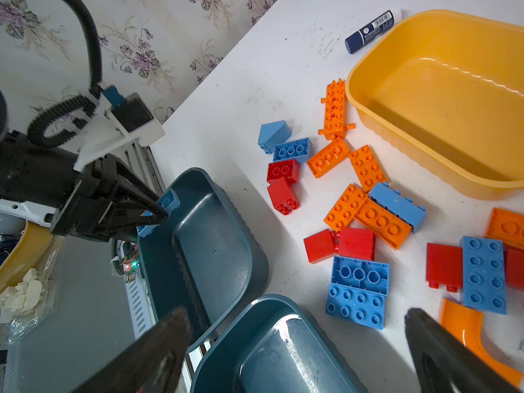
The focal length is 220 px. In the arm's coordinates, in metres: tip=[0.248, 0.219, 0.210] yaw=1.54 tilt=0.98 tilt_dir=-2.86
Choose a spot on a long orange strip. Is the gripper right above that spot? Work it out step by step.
Long orange strip: at (336, 108)
Where the gripper would land: (361, 310)
Offset right in the picture ≈ -0.002 m
Offset up in the picture ≈ 0.274 m
Picture right, in the arm's axes = (cos(yaw), sin(yaw)) = (cos(1.54), sin(1.54)) = (0.031, 1.000)
Picture up, in the arm's axes = (-sin(yaw), cos(yaw)) = (-1.000, 0.031)
Move = offset right * picture right + offset up * picture up = -0.002 * (0.031, 1.000) + 0.274 * (-1.000, 0.031) = (-0.274, 0.006) m
Goal = tip + move = (0.248, 0.219) + (-0.274, 0.006) = (-0.026, 0.225) m
Length of the move = sqrt((-0.274)^2 + 0.006^2) = 0.274 m
Lined up (within 0.02 m)? 0.274 >= 0.02, so no
